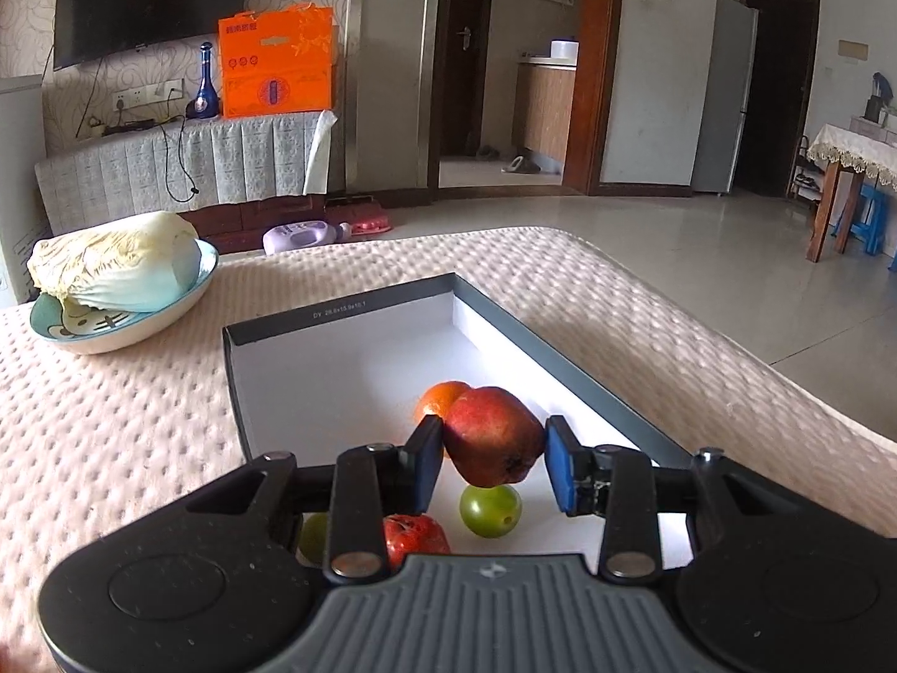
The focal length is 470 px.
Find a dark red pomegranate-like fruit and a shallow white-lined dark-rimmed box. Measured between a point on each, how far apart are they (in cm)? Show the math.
Dark red pomegranate-like fruit: pixel (493, 445), depth ~ 13.9 cm
Shallow white-lined dark-rimmed box: pixel (347, 316), depth ~ 30.8 cm
Offset across the image ~ 10.8 cm
Depth offset = 30.8 - 13.9 = 16.9 cm
Distance = sqrt(offset across the image**2 + depth offset**2) = sqrt(10.8**2 + 16.9**2) = 20.1 cm
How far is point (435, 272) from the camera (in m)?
0.45
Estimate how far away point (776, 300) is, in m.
1.71
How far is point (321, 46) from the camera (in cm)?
130.1
